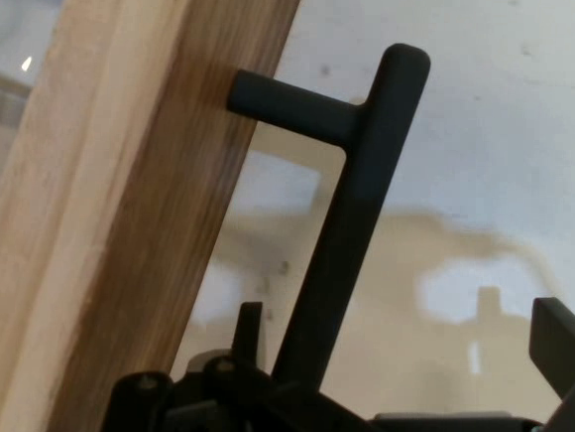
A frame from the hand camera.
Q: If I'm looking through this camera, how far away is the point at (78, 185) in metres?
A: 0.121 meters
Q: Less than 0.1 meters from the camera: is that where the point at (368, 14) is?
A: no
Q: At what distance from the camera does the point at (80, 286) appear in metres?
A: 0.121 meters
